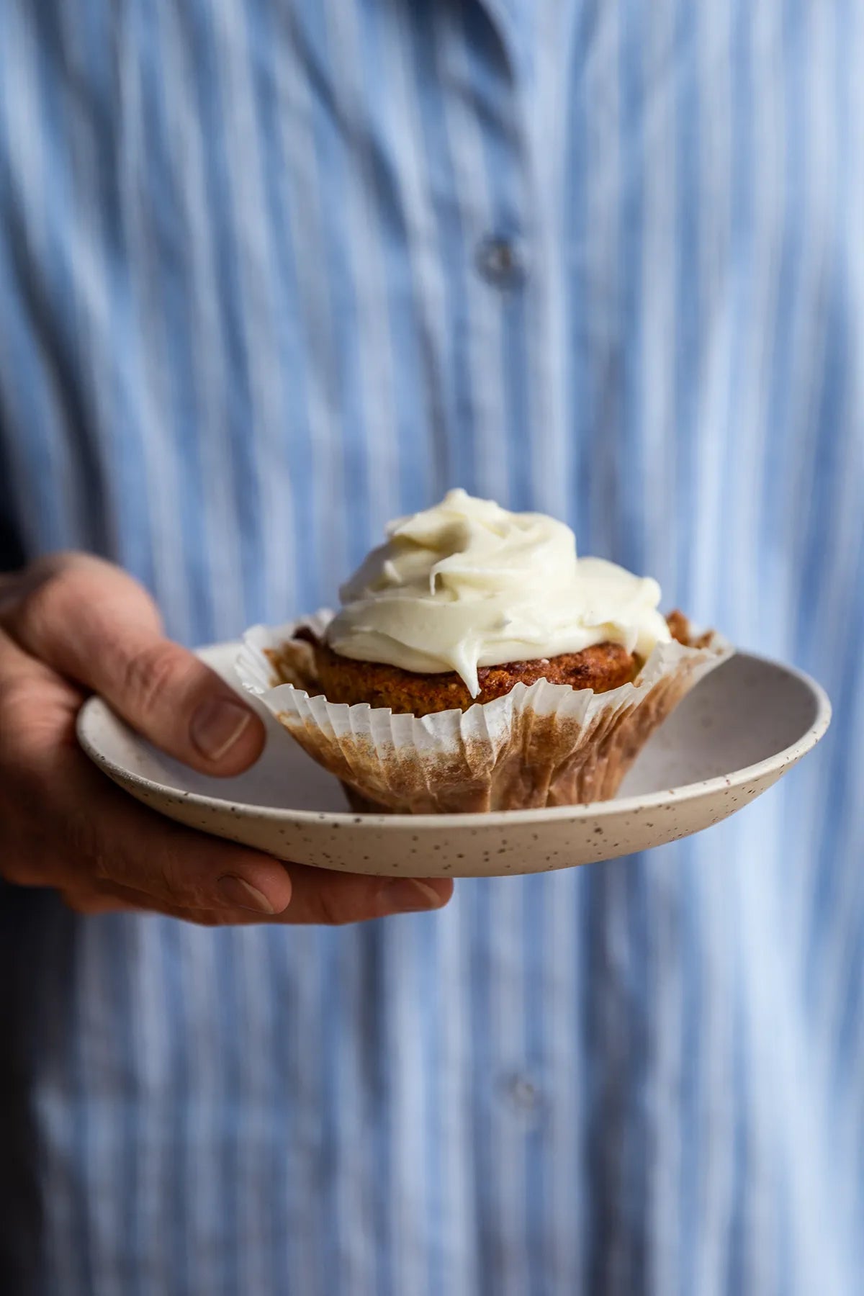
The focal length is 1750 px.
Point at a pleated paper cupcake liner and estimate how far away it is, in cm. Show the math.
Pixel: (473, 740)
Endpoints: (244, 686), (651, 732)
Span in pixels = √((651 - 244)² + (732 - 686)²) = 410 px
True span ≈ 8.4 cm
Distance from the camera = focal length × true span / span in pixels = 1750 × 8.4 / 410 = 35.9 cm
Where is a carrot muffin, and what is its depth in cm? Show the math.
Pixel: (479, 665)
Endpoints: (246, 685), (724, 649)
Span in pixels = √((724 - 246)² + (685 - 649)²) = 479 px
True span ≈ 9.9 cm
Distance from the camera = focal length × true span / span in pixels = 1750 × 9.9 / 479 = 36.2 cm
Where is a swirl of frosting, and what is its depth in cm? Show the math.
Pixel: (487, 594)
Endpoints: (340, 594), (658, 594)
Span in pixels = 658 - 340 = 318 px
True span ≈ 6.7 cm
Distance from the camera = focal length × true span / span in pixels = 1750 × 6.7 / 318 = 36.9 cm
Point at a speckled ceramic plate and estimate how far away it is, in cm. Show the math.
Pixel: (513, 842)
Endpoints: (114, 779), (819, 738)
Span in pixels = √((819 - 114)² + (779 - 738)²) = 706 px
True span ≈ 12.8 cm
Distance from the camera = focal length × true span / span in pixels = 1750 × 12.8 / 706 = 31.7 cm
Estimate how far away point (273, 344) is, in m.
0.456
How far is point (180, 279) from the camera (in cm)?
45.6
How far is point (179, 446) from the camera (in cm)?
46.4
